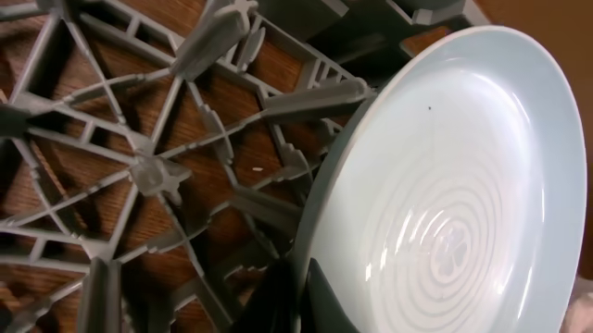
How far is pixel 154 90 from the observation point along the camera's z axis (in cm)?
15.2

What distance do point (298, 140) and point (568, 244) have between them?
0.15 metres

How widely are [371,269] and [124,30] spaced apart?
15.6 cm

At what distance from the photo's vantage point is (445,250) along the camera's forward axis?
0.13 m

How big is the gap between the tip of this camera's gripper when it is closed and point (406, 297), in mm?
62

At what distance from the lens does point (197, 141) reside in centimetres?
16.5

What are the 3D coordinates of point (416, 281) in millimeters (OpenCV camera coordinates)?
(52, 50, 130)

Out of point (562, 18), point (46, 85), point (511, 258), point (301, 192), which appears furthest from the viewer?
point (562, 18)

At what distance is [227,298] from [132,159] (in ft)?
0.29

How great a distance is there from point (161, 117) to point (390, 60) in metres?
0.13

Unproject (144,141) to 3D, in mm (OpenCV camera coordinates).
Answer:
(-75, -13, 146)

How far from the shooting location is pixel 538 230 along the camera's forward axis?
15.4cm

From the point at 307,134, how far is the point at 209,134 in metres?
0.07

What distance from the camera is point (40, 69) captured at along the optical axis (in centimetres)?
12.6

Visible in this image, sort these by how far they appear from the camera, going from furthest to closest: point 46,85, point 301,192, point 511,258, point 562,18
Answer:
1. point 562,18
2. point 301,192
3. point 511,258
4. point 46,85

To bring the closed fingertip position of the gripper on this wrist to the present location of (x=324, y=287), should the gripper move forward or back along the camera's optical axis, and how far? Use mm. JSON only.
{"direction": "back", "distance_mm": 24}

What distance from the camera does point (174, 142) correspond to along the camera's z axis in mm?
161

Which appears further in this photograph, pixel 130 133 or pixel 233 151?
pixel 233 151

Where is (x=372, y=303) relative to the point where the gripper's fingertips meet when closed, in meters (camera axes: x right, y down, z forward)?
(0.031, 0.021, 0.024)

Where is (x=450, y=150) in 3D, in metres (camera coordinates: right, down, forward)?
(0.064, -0.007, 0.124)

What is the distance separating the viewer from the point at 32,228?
0.410 ft

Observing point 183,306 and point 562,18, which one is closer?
point 183,306

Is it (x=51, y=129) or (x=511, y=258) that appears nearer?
(x=51, y=129)

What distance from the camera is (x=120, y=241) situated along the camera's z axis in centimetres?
15.0

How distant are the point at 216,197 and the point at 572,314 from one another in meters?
0.64

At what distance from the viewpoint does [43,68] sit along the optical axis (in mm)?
128

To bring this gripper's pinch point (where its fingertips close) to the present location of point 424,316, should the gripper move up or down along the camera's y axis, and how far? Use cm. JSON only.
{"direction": "down", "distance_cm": 3.3}
